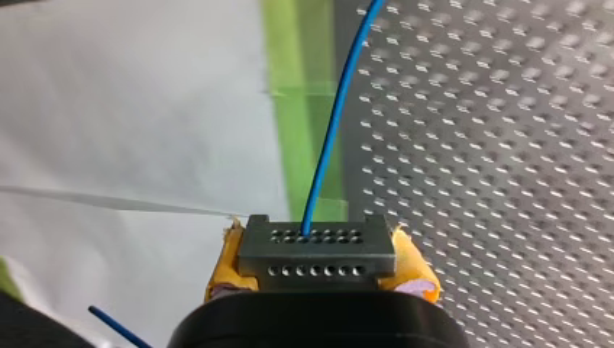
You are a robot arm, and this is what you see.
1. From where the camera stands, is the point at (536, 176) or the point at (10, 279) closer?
the point at (536, 176)
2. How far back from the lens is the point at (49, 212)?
about 46.8 centimeters
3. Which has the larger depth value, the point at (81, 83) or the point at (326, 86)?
the point at (81, 83)
